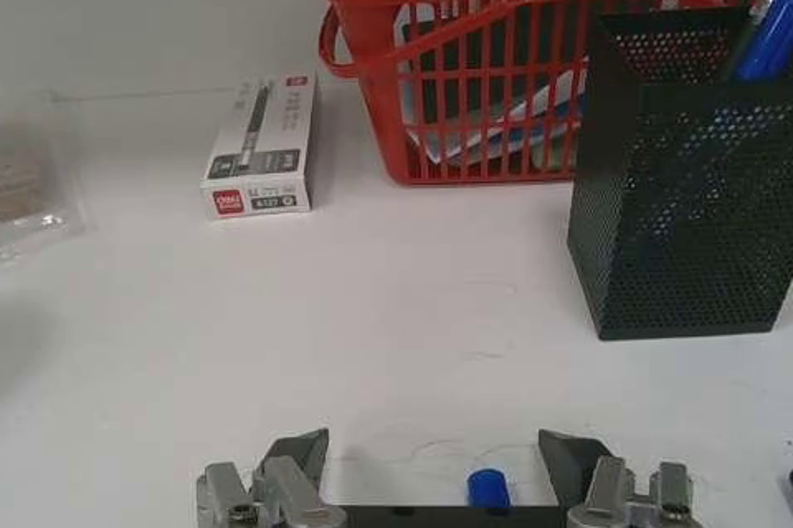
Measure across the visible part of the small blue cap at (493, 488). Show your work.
Actual span ≈ 1.3 cm
Endpoints: (468, 488), (509, 488)
Apparent span = 509 - 468 = 41 px
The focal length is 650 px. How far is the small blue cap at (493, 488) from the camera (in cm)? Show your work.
Distance from the camera = focal length * actual span / apparent span = 650 * 1.3 / 41 = 20.6 cm
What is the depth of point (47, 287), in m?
0.325
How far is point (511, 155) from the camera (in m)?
0.358
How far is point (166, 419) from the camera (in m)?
0.254
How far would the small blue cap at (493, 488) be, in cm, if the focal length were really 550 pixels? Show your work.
Distance from the camera = focal length * actual span / apparent span = 550 * 1.3 / 41 = 17.4 cm
